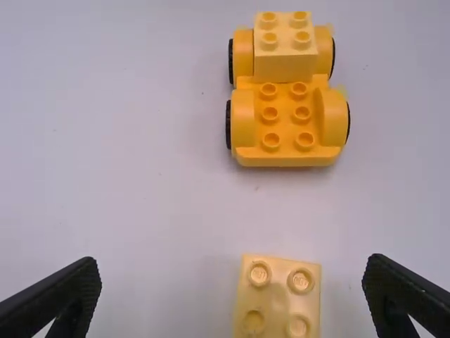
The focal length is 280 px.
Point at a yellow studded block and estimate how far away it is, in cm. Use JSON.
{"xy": [278, 290], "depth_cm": 10.6}
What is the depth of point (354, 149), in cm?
15.4
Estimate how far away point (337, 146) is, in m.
0.132
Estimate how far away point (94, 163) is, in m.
0.160
